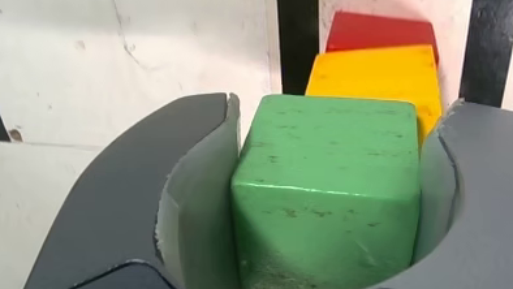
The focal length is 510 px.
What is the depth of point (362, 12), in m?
0.215
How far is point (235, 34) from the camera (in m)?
0.235
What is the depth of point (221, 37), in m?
0.238
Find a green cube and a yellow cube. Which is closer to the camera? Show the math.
Green cube: pixel (326, 178), depth ≈ 10.3 cm
Yellow cube: pixel (399, 74), depth ≈ 16.1 cm
Comparison: 10.3 < 16.1
Answer: green cube
